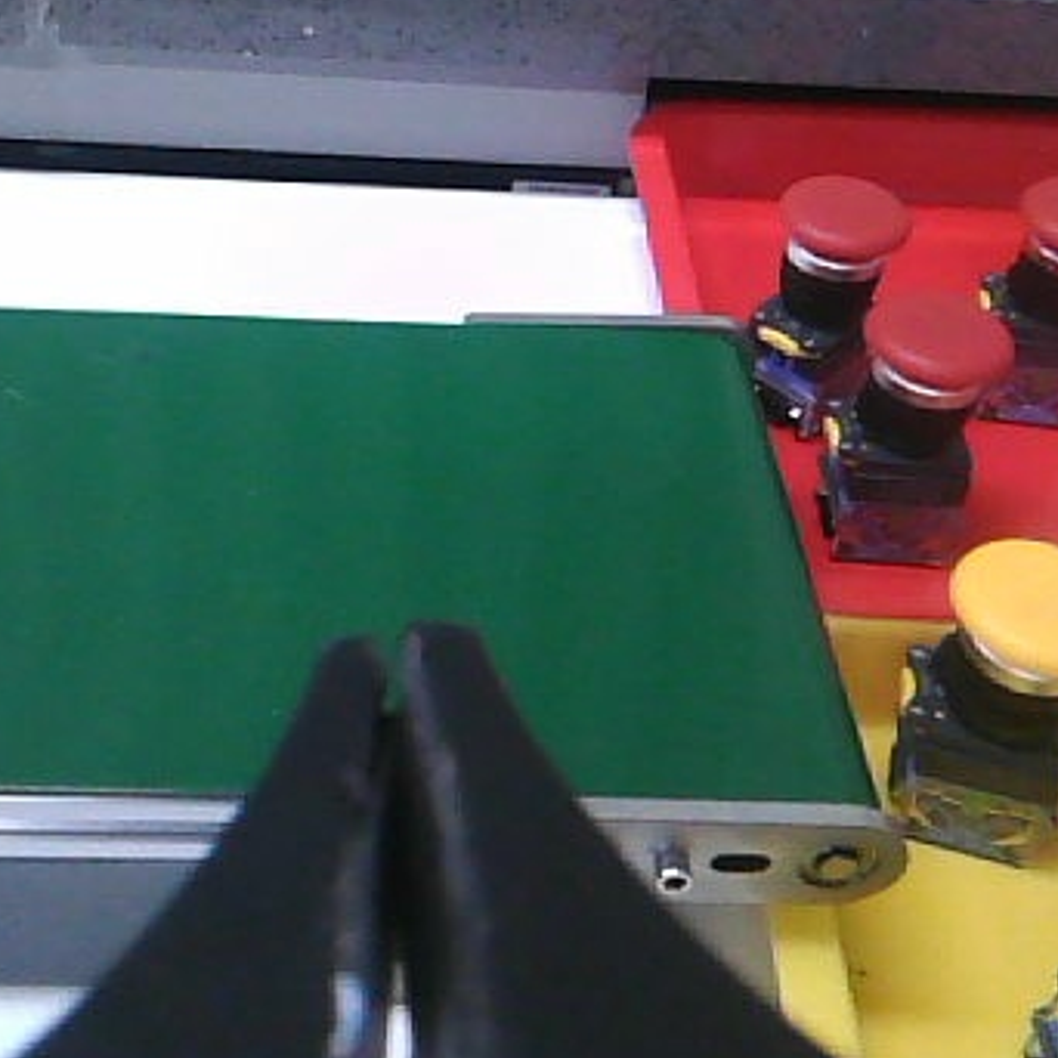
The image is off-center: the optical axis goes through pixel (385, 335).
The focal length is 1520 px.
In centimeters, what is the displacement from the camera's optical center to the red button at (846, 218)? Use the axes x right, y down, z forward.
=> (13.4, -3.4, 44.6)
